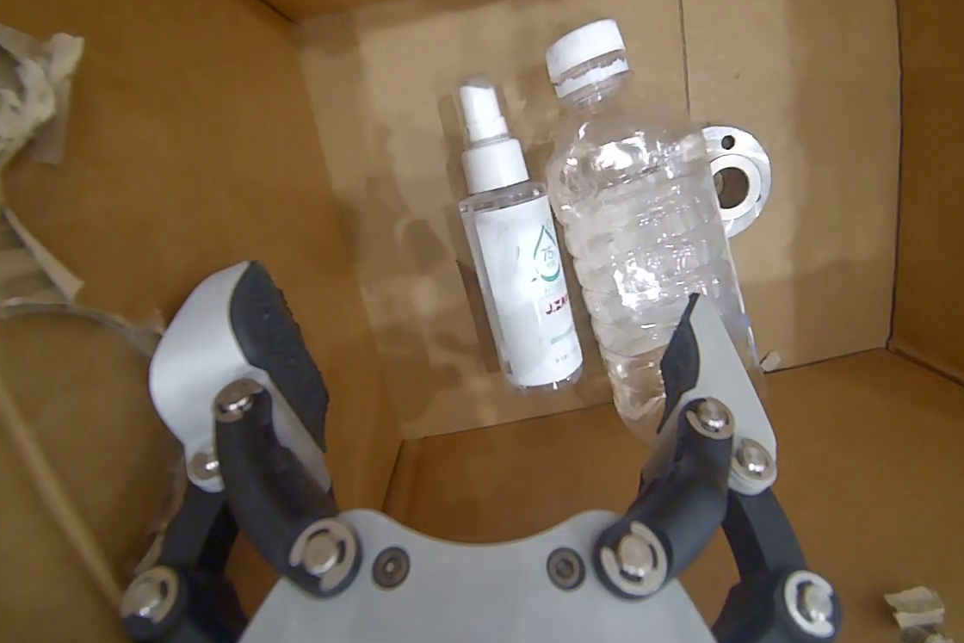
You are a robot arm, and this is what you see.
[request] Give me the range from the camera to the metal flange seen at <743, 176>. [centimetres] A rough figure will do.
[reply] 19 cm.
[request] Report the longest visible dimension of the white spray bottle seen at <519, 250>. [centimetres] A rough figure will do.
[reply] 13 cm.
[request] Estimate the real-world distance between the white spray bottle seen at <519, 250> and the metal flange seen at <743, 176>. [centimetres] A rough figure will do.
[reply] 11 cm.
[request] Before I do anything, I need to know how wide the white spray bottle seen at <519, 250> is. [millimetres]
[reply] 37 mm.
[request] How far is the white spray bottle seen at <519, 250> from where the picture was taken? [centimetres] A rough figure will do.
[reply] 17 cm.
